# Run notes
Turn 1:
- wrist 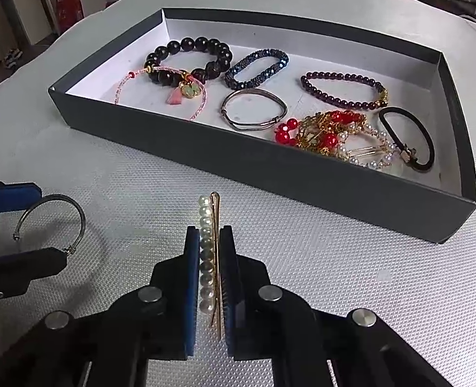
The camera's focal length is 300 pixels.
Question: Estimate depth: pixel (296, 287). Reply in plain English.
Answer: The camera is 14.0cm from pixel (296, 287).

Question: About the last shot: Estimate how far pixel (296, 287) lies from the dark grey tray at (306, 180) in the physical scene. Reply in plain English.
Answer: That's roughly 5.4cm.

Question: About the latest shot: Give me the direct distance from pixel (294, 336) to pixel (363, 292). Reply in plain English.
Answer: My estimate is 8.5cm.

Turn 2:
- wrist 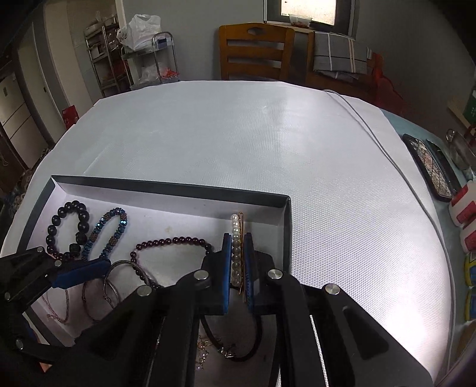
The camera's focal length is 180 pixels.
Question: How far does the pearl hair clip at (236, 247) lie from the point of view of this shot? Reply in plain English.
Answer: That's 12.7cm.

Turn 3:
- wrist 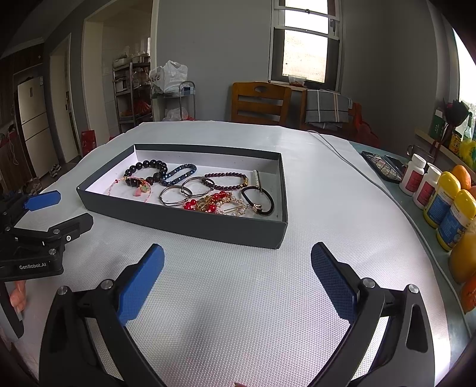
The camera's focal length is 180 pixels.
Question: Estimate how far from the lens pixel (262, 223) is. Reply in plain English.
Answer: I'd say 16.9cm.

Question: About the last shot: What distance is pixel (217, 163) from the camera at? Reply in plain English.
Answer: Looks like 32.7cm.

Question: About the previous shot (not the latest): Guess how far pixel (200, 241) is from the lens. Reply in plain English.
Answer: It's 14.2cm away.

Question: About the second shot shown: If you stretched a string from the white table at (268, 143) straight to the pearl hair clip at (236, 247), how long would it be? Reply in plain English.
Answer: The distance is about 14.5cm.

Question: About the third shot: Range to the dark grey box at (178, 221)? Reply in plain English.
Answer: Close to 18.8cm.

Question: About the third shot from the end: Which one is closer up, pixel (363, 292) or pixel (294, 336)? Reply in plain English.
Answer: Pixel (294, 336) sits closer.

